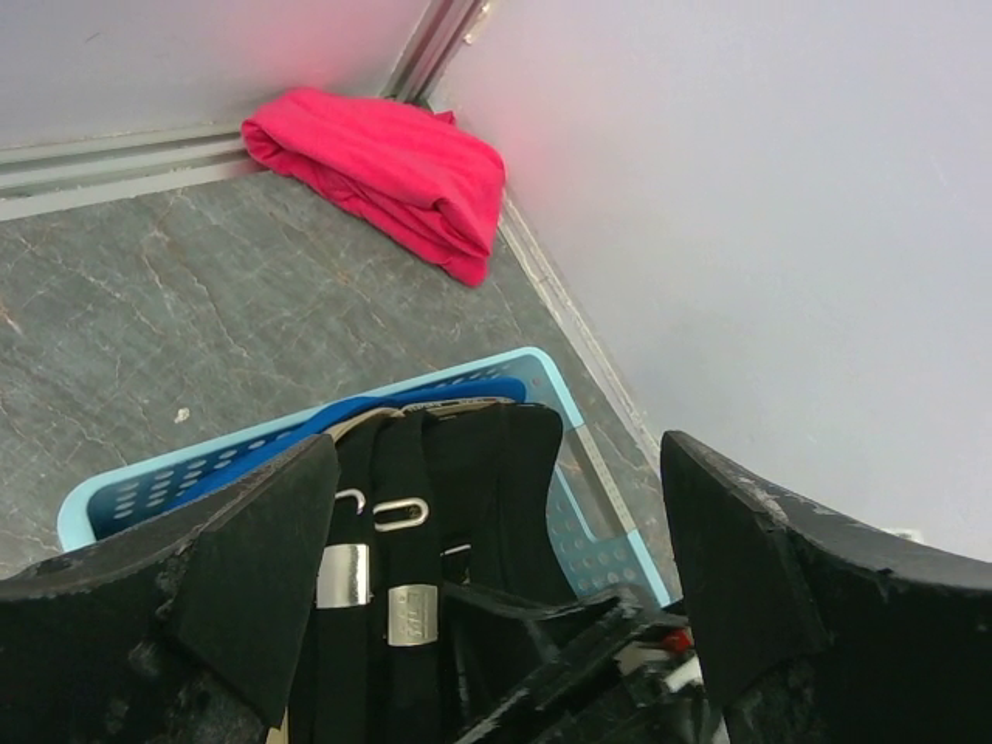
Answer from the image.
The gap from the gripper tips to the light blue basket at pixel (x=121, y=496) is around 217 millimeters.
